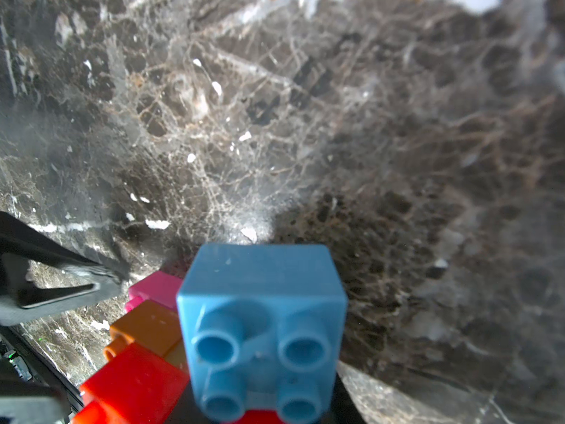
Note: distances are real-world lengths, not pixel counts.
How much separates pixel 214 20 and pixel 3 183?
25.8cm

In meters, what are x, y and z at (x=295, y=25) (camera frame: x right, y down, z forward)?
(0.004, -0.053, 0.074)

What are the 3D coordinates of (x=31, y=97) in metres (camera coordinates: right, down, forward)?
(-0.162, -0.069, 0.140)

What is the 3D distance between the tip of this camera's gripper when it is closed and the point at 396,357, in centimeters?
5.0

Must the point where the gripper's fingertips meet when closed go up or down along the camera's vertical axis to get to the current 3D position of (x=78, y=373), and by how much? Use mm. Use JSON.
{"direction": "down", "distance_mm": 115}

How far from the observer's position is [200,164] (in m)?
0.10

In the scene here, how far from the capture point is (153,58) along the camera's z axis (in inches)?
3.81

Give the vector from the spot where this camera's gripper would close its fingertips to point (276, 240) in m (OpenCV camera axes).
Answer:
(0.006, -0.042, 0.003)

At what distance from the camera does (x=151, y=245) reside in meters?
0.13

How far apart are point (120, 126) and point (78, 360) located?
0.26 metres

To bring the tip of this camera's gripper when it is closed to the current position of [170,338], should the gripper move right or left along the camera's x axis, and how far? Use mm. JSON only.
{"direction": "left", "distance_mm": 35}

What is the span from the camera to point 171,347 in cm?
8.4

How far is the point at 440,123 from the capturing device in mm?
67

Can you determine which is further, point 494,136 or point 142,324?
point 142,324

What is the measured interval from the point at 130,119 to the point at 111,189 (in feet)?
0.15

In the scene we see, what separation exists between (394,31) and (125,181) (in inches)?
5.23

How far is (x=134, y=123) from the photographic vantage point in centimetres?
11.1

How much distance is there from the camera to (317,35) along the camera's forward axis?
7.3 cm

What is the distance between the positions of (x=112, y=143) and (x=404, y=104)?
0.443ft

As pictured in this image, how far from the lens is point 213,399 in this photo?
0.163ft

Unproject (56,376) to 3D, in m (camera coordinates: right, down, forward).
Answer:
(-0.300, 0.203, 0.282)

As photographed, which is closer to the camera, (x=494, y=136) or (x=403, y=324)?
(x=494, y=136)

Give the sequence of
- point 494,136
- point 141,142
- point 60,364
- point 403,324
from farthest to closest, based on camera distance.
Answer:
point 60,364
point 141,142
point 403,324
point 494,136

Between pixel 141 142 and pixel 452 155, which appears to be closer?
pixel 452 155

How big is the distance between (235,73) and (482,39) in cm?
6.8

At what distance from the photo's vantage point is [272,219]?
0.310ft

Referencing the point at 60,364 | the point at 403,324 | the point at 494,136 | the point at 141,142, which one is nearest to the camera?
the point at 494,136
